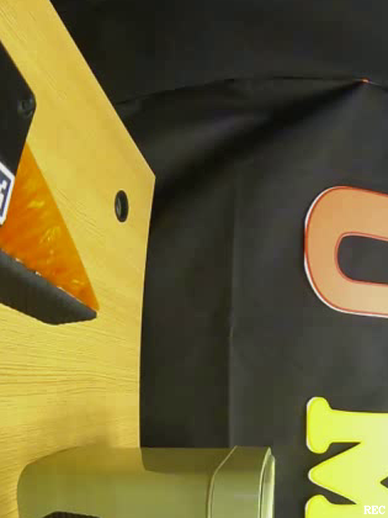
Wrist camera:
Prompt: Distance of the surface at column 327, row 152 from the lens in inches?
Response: 30 inches or so.

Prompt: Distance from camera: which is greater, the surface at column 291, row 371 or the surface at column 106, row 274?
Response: That would be the surface at column 291, row 371.

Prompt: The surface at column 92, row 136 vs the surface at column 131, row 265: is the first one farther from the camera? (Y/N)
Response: N

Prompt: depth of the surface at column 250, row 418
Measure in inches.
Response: It's 27 inches away.

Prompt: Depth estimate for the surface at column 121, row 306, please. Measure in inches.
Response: 24 inches or so.

